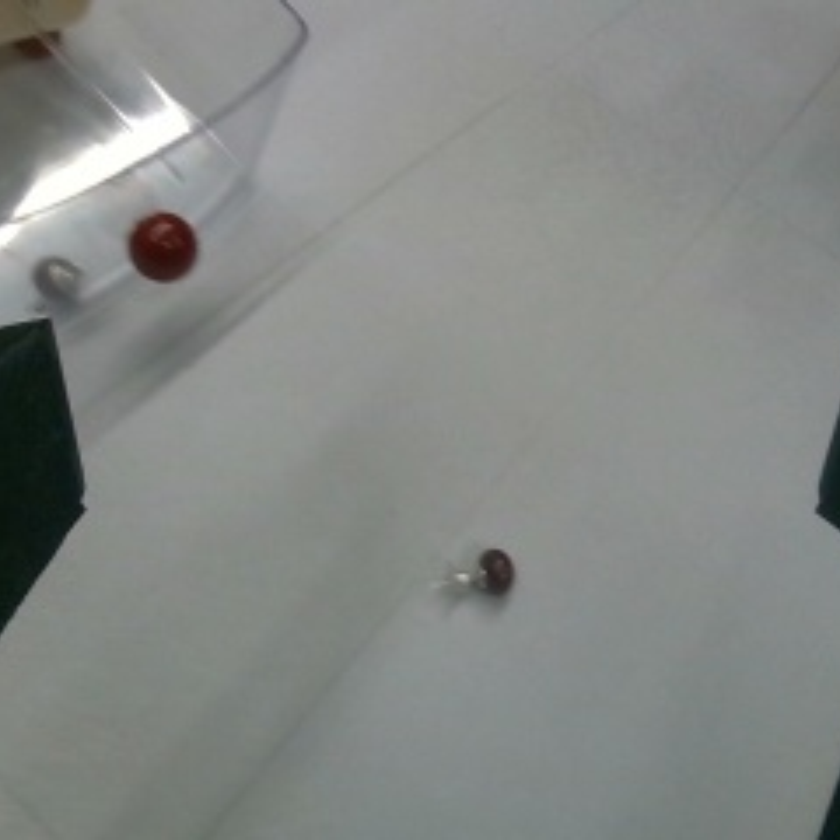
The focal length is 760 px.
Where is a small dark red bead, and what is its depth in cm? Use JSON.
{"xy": [166, 236], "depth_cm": 18.3}
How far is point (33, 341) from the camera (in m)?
0.076
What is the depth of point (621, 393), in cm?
22.9
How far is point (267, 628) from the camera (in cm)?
17.0
